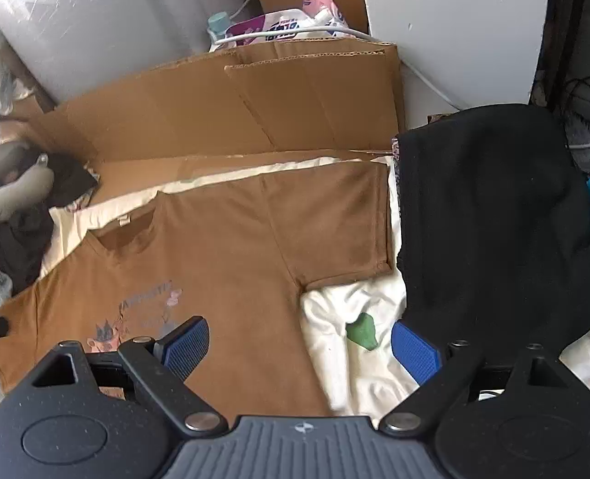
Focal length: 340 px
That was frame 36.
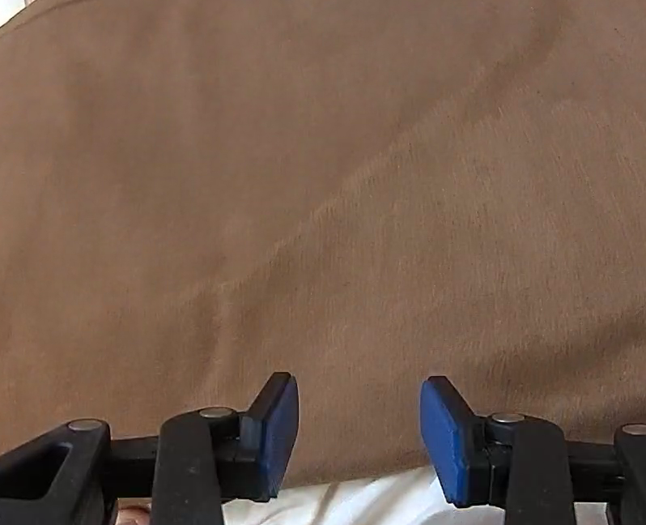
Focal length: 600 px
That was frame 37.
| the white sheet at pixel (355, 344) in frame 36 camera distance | 388 millimetres |
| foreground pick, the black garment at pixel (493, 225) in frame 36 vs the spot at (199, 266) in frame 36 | the black garment at pixel (493, 225) in frame 36 |
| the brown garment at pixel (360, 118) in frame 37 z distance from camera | 272 millimetres |
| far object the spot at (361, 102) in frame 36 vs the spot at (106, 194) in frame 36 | the spot at (106, 194) in frame 36 |
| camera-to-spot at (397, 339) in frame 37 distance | 232 millimetres |
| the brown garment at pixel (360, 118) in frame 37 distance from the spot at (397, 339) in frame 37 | 104 millimetres |
